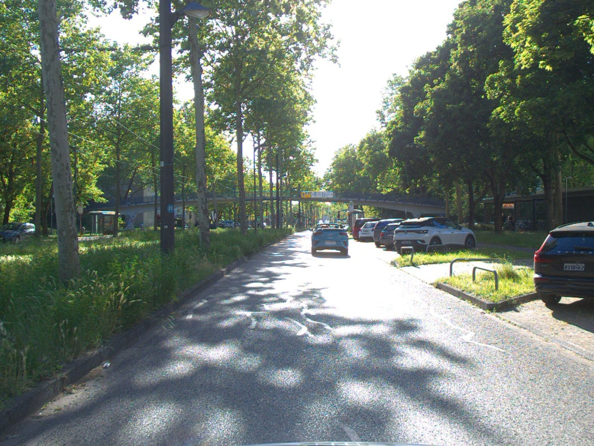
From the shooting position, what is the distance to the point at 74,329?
6326 millimetres

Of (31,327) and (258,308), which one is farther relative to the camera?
(258,308)

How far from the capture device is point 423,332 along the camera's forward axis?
8.52 m

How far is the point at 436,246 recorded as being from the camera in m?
25.6

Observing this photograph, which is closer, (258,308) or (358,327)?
(358,327)

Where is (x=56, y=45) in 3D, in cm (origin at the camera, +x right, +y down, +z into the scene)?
(-320, -225, 810)

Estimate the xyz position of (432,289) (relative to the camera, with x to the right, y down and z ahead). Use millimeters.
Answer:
(3182, 1481, 13994)

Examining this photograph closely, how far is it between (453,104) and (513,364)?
3113 centimetres

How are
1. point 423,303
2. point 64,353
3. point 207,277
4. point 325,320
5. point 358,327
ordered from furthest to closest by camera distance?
point 207,277, point 423,303, point 325,320, point 358,327, point 64,353

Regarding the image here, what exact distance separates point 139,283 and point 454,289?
24.6 ft

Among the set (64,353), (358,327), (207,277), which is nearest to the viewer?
(64,353)

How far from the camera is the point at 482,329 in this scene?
8706 millimetres

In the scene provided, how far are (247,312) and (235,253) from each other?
11373 millimetres

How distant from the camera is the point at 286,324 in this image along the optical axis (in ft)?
29.4

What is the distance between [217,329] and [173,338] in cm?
84

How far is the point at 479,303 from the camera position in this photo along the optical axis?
1129 centimetres

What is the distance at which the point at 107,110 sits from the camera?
142 feet

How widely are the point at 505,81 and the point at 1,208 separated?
170 ft

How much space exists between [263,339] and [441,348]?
229 cm

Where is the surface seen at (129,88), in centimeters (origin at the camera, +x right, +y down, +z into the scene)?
(-1213, -926, 4378)

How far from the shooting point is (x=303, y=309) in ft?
34.4

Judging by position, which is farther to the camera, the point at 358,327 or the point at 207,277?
the point at 207,277

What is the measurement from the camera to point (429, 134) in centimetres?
3332
